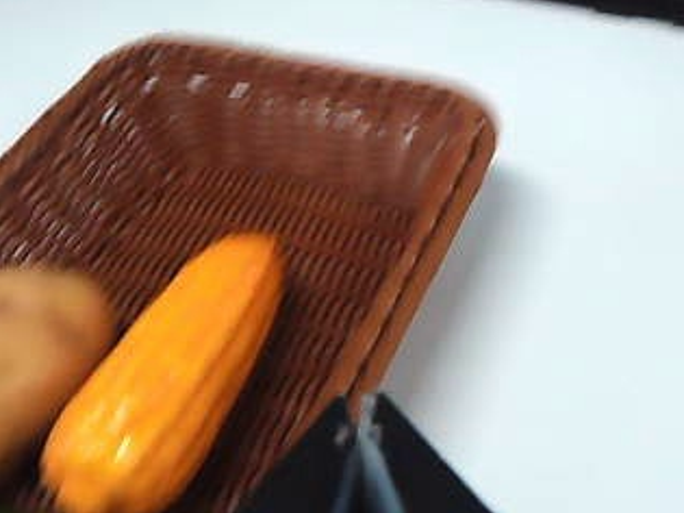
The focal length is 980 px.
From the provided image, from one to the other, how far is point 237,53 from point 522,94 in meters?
0.16

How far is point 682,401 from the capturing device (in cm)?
37.9

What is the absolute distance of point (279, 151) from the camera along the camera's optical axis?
46.7cm

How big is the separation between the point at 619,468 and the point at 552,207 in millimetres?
142

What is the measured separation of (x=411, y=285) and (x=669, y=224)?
160 mm

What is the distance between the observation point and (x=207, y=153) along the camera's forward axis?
48.3 cm

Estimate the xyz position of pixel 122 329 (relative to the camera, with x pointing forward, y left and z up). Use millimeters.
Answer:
(404, 90, -30)

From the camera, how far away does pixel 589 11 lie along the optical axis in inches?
22.58

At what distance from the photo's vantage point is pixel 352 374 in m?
0.32

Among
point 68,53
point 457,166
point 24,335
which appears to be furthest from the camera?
point 68,53

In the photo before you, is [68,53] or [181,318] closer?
[181,318]

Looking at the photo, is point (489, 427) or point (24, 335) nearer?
point (24, 335)

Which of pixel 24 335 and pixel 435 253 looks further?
pixel 435 253

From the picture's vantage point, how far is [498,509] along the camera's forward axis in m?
0.35

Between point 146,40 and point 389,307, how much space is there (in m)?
0.21

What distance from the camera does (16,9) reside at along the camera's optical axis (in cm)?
63.7

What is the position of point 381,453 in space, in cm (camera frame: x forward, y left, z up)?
(11.0, -0.4, -2.2)

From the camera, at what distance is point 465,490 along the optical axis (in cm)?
10.2

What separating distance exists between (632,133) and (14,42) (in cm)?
37.6

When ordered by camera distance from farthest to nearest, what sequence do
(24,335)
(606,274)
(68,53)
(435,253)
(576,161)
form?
(68,53)
(576,161)
(606,274)
(435,253)
(24,335)

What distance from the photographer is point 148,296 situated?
1.380 feet

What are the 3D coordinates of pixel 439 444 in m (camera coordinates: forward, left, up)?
(0.376, -0.037, -0.072)

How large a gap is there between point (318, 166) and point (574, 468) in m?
0.18
